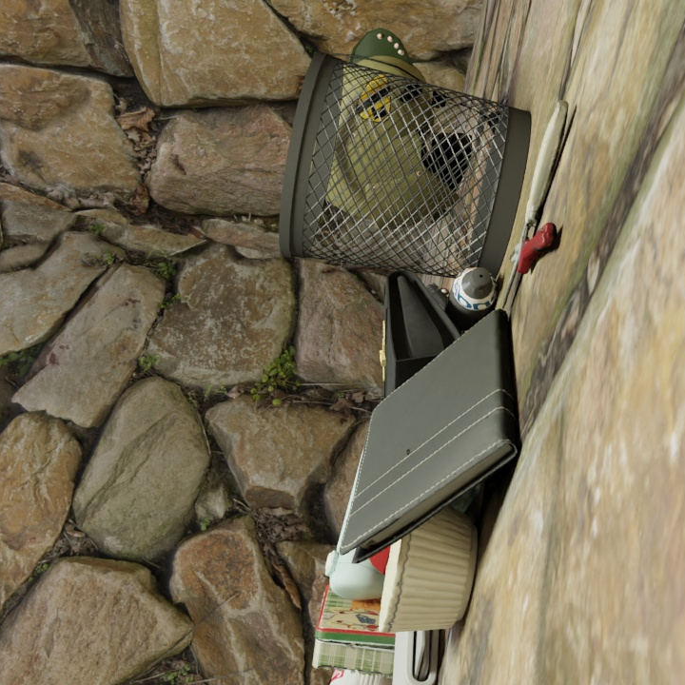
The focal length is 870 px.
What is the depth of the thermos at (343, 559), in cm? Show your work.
Opposite edges: (347, 504), (380, 598)
Real size parallel to the image plane ~ 11.9 cm
Size in the image = sqrt((380 - 347)**2 + (598 - 504)**2) = 100 px
Depth = focal length * real size / size in the image = 870 * 11.9 / 100 = 103.5 cm
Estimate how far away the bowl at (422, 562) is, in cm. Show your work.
Opposite edges: (445, 507), (445, 630)
Real size parallel to the image plane ~ 9.9 cm
Size in the image = 630 - 507 = 123 px
Depth = focal length * real size / size in the image = 870 * 9.9 / 123 = 70.0 cm
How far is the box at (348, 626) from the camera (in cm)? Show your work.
Opposite edges: (314, 627), (394, 637)
Real size parallel to the image plane ~ 9.2 cm
Size in the image = sqrt((394 - 314)**2 + (637 - 627)**2) = 81 px
Depth = focal length * real size / size in the image = 870 * 9.2 / 81 = 98.8 cm
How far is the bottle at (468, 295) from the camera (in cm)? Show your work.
Opposite edges: (447, 314), (492, 276)
Real size parallel to the image plane ~ 6.0 cm
Size in the image = sqrt((492 - 447)**2 + (314 - 276)**2) = 59 px
Depth = focal length * real size / size in the image = 870 * 6.0 / 59 = 88.5 cm
